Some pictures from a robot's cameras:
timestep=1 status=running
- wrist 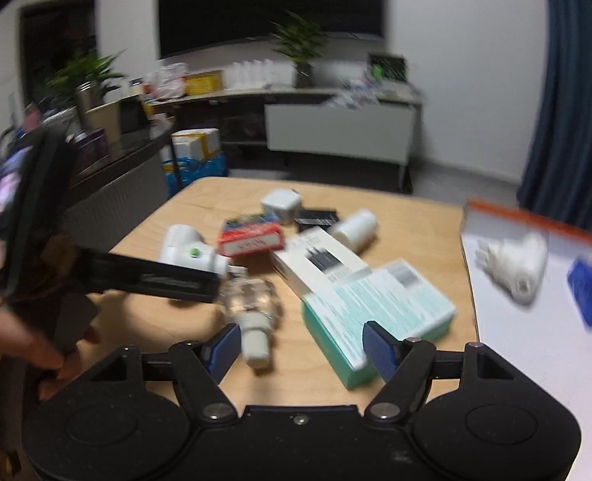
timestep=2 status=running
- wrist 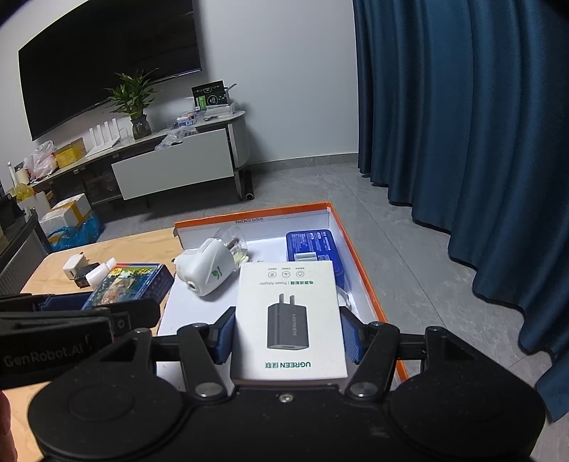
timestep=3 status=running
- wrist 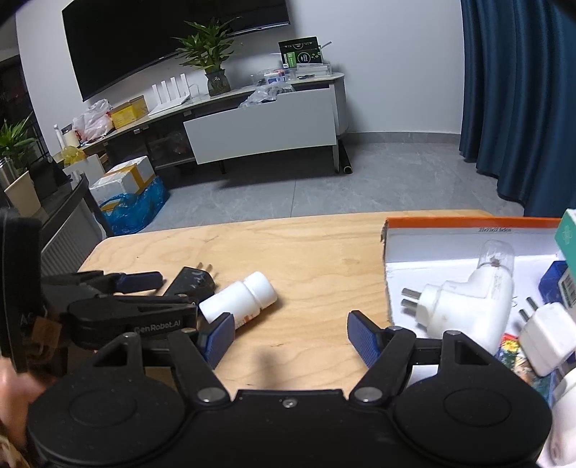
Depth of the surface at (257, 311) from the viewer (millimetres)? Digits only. 197
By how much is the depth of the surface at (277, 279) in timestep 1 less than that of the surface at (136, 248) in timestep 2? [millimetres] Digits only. 139
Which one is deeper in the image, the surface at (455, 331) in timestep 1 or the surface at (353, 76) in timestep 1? surface at (353, 76) in timestep 1
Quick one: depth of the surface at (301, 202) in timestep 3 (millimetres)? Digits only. 1019
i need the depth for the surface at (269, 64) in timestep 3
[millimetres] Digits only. 1118
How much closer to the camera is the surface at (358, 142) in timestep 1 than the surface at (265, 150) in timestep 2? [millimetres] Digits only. 486
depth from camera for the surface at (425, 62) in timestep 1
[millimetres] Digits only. 1143
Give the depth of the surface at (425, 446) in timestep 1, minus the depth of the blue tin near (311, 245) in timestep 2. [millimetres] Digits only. -262
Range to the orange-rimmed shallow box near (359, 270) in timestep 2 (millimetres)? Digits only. 249
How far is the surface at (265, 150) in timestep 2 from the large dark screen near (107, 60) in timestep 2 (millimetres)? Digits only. 1181
